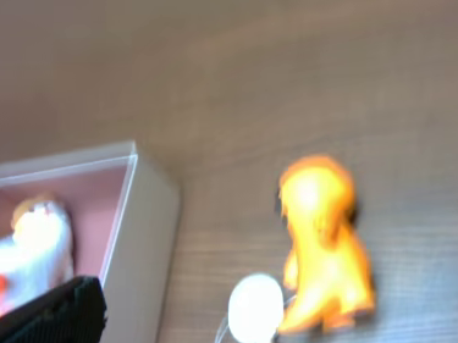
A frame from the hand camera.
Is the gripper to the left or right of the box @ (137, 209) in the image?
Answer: right
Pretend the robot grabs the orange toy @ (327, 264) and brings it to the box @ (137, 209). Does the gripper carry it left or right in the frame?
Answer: left
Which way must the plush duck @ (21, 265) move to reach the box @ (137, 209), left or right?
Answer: right
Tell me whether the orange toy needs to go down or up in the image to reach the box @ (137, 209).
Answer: up
